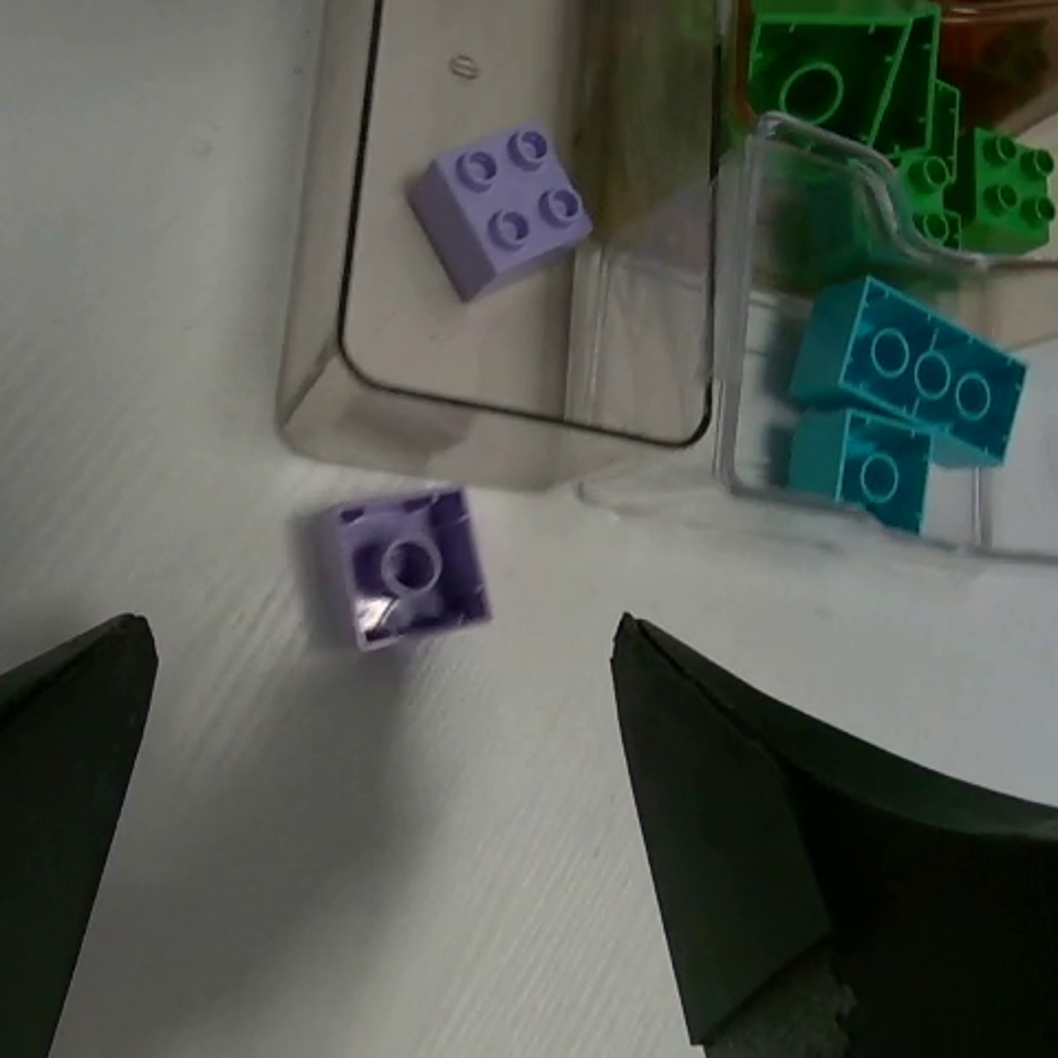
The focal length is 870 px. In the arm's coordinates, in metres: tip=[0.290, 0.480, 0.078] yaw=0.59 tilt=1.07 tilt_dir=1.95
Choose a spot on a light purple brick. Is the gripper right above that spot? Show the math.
Light purple brick: pixel (497, 203)
Where the gripper would land: (303, 645)
Gap right in the image ≈ 0.039 m
Gap up in the image ≈ 0.105 m
Image right, in the arm's axes = (cos(yaw), sin(yaw)) = (cos(0.59), sin(0.59)) = (0.831, 0.556)
Image up, in the arm's axes = (-sin(yaw), cos(yaw)) = (-0.556, 0.831)
Move = gap right × image right + gap up × image up = 0.039 × (0.831, 0.556) + 0.105 × (-0.556, 0.831) = (-0.026, 0.109) m
New position = tip + move = (0.290, 0.480) + (-0.026, 0.109) = (0.264, 0.589) m
Distance to move = √((-0.026)² + 0.109²) = 0.112 m
Lined up (within 0.02 m)? 0.112 ≥ 0.02, so no
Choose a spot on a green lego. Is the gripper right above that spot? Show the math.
Green lego: pixel (821, 67)
Where the gripper would land: (303, 645)
Gap right in the image ≈ 0.092 m
Gap up in the image ≈ 0.124 m
Image right, in the arm's axes = (cos(yaw), sin(yaw)) = (cos(0.59), sin(0.59)) = (0.831, 0.556)
Image up, in the arm's axes = (-sin(yaw), cos(yaw)) = (-0.556, 0.831)
Move = gap right × image right + gap up × image up = 0.092 × (0.831, 0.556) + 0.124 × (-0.556, 0.831) = (0.008, 0.154) m
New position = tip + move = (0.290, 0.480) + (0.008, 0.154) = (0.298, 0.634) m
Distance to move = √(0.008² + 0.154²) = 0.154 m
Lined up (within 0.02 m)? 0.154 ≥ 0.02, so no
